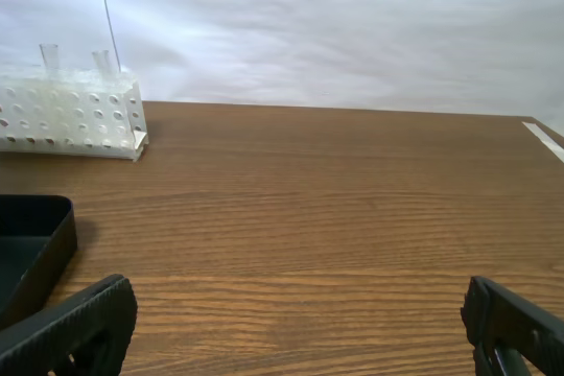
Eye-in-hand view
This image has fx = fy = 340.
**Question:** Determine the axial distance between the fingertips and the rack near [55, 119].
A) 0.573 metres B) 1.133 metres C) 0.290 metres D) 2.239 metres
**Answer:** C

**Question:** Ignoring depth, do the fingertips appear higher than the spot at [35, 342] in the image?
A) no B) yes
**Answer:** B

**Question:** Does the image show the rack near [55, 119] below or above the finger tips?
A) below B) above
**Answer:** B

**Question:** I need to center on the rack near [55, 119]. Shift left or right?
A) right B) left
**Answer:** B

